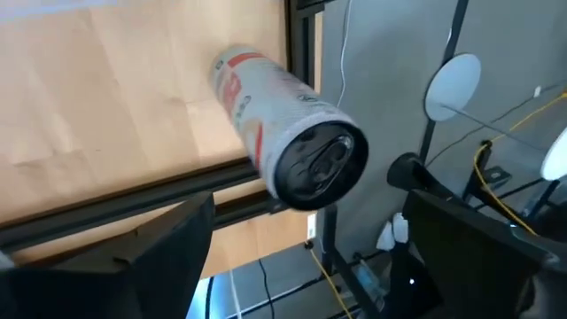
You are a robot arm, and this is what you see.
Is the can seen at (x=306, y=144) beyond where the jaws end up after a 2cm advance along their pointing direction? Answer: yes
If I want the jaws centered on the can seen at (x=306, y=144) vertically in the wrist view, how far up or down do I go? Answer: 1.1cm up in the wrist view.
